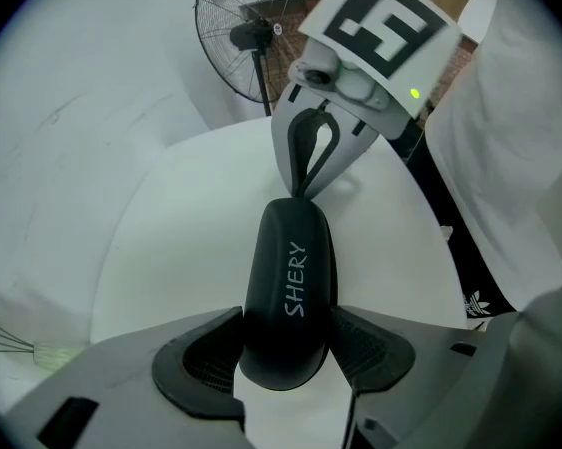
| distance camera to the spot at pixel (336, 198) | 19.0 centimetres |
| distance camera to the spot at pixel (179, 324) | 6.5 centimetres |
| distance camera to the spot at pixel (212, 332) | 6.7 centimetres |
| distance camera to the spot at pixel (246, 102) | 117.6 centimetres |
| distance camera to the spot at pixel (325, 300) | 10.3 centimetres |
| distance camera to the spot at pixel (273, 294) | 10.0 centimetres |
